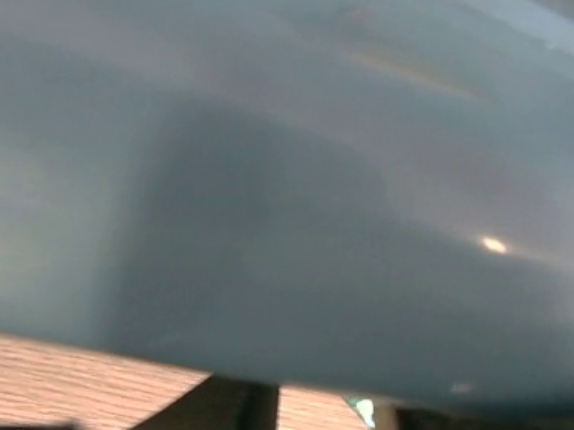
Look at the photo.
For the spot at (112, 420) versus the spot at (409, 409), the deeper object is the spot at (112, 420).
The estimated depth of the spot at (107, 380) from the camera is 153 mm.
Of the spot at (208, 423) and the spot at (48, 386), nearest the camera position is the spot at (208, 423).
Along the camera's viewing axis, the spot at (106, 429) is 161 mm out.
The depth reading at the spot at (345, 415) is 169 mm.
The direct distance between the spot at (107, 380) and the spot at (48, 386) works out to 14 mm.
